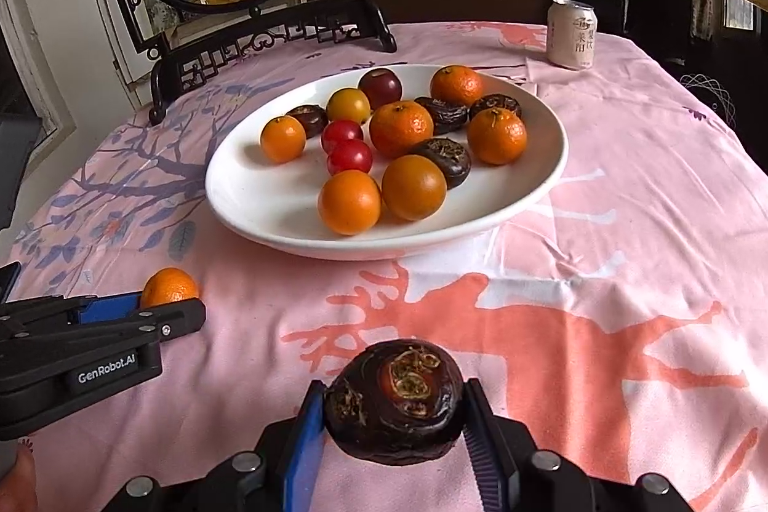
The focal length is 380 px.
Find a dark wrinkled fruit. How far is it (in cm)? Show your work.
Location: (394, 400)
Edges: (323, 402), (460, 402)
Size in the image = 460 - 323 = 137 px
Physical size ~ 4.1 cm
Depth = focal length * physical size / size in the image = 380 * 4.1 / 137 = 11.4 cm
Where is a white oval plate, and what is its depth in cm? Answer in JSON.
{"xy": [256, 200], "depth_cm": 24.6}
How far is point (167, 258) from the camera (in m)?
0.24
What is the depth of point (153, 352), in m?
0.12
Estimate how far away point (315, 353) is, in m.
0.18
